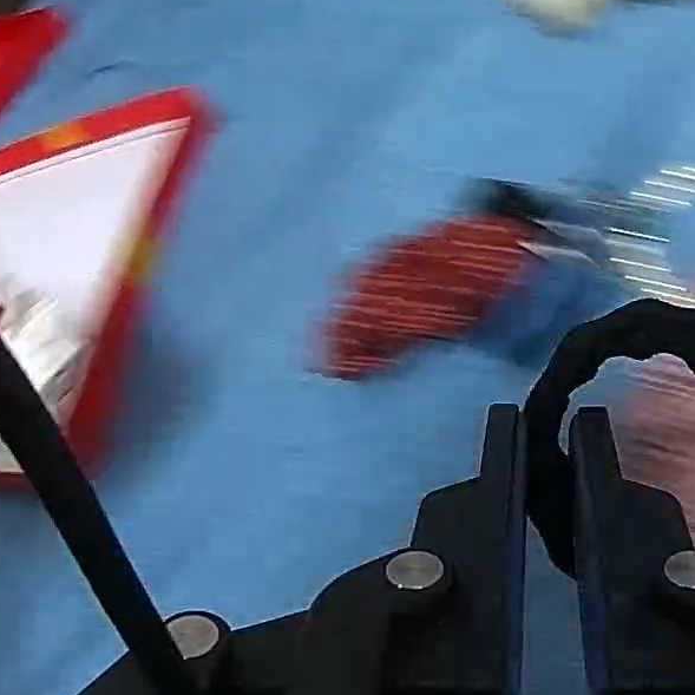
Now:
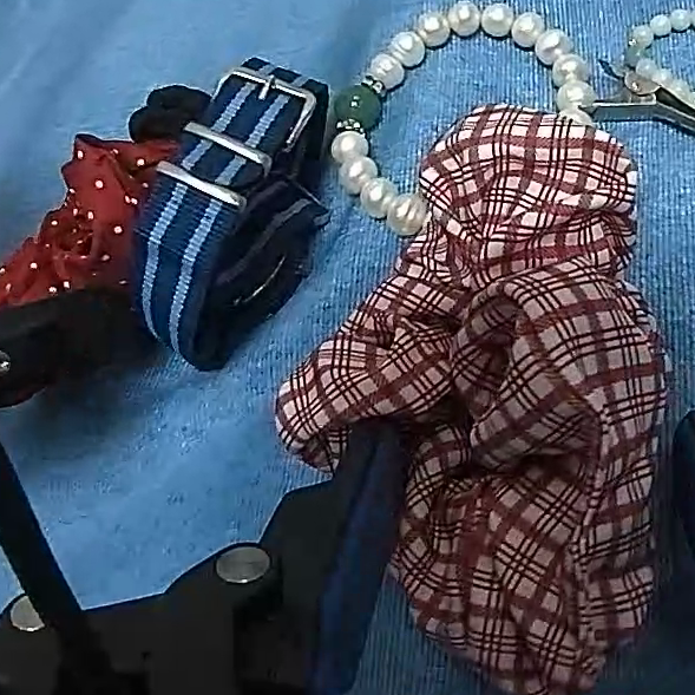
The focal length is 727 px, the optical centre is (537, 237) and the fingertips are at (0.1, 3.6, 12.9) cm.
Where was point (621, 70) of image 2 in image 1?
out of view
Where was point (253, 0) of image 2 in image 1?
[520, 109]
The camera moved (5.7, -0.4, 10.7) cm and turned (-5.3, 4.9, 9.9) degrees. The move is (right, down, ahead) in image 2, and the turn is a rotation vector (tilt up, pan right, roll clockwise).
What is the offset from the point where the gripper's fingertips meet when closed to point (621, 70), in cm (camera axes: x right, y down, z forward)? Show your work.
In image 1: out of view, so can't triangulate
Depth ≈ 17.9 cm
Right of the camera = (x − centre x) × depth ÷ focal length = (621 − 537) × 17.9 ÷ 727 = 2.1 cm
Down from the camera = (y − centre y) × depth ÷ focal length = (70 − 237) × 17.9 ÷ 727 = -4.1 cm
From the fingertips = (right, down, depth) − fingertips = (2.1, -4.1, 17.9) − (0.1, 3.6, 12.9) = (2.0, -7.7, 5.0) cm
Between the fingers? no
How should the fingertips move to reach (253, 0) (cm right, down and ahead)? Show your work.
In image 1: (520, 109)
Lens distortion: too large to triangulate
Depth ≈ 24.8 cm
Right of the camera ≈ -10.7 cm
Down from the camera ≈ -8.9 cm
From the fingertips = (right, down, depth) − fingertips = (-10.7, -8.9, 24.8) − (0.1, 3.6, 12.9) = (-10.8, -12.5, 11.9) cm
Between the fingers? no
